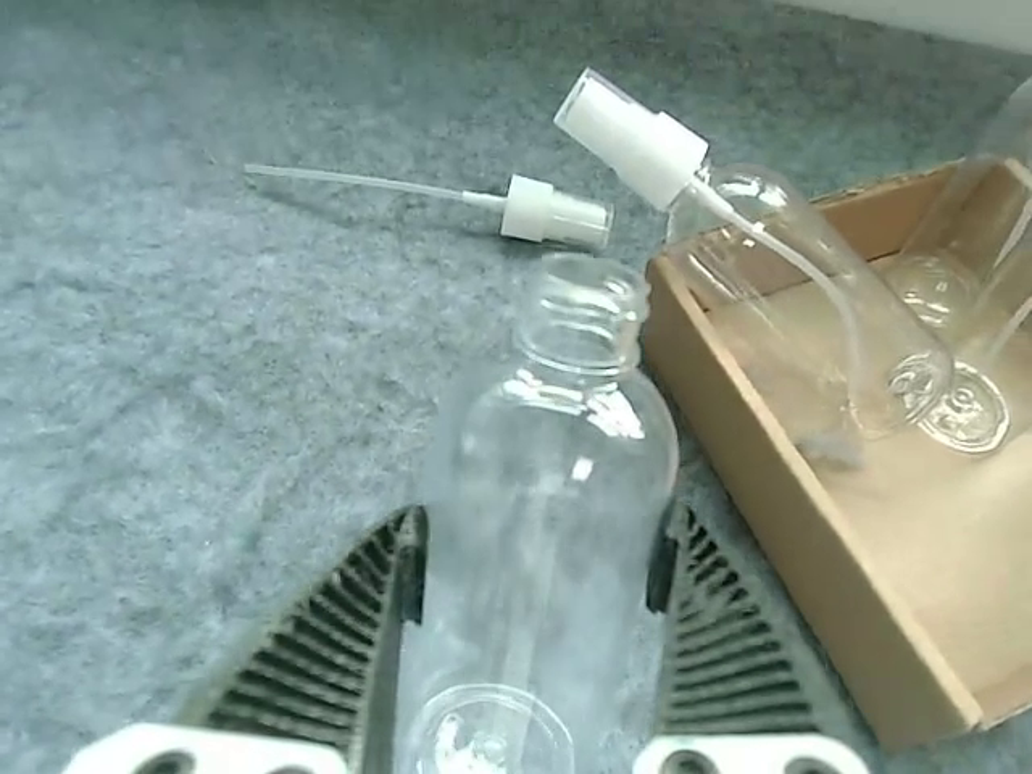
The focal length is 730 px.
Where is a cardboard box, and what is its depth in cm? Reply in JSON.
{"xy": [900, 555], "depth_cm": 23.1}
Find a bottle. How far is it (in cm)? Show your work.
Position in the image: (545, 520)
Edges: (428, 504), (653, 534)
Span in pixels = √((653 − 428)² + (534 − 504)²) = 227 px
Real span ≈ 3.9 cm
Distance = focal length × real span / span in pixels = 730 × 3.9 / 227 = 12.5 cm
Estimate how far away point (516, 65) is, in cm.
35.5
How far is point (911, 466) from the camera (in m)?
0.25
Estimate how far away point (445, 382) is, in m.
0.25
